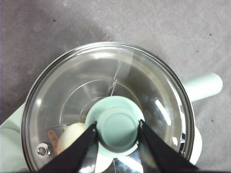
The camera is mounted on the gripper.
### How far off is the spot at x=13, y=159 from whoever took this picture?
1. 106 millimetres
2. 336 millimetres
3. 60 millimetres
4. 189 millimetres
4

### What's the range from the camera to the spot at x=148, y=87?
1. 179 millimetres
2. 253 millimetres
1

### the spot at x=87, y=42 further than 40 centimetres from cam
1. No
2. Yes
1

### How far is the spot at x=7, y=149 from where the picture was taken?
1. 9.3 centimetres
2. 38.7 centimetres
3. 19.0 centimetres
3

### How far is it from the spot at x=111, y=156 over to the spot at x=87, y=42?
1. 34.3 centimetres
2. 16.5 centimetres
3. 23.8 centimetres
3

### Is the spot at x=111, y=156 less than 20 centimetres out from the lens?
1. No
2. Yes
2

